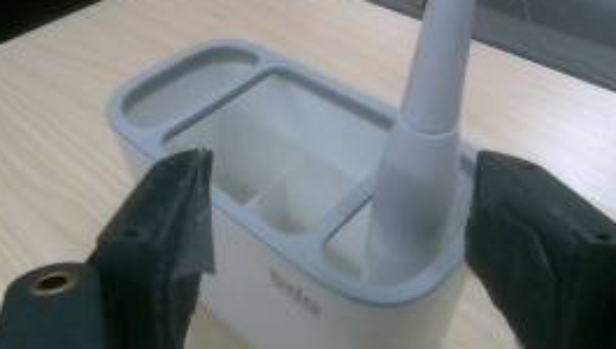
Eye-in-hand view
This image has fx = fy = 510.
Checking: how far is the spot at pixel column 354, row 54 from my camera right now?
434mm
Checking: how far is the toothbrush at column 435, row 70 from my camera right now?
121mm
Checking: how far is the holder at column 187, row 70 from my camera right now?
231mm
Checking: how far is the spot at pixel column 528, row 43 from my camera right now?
1725mm
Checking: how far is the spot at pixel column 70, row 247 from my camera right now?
292mm
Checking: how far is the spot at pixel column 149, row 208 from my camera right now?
76mm
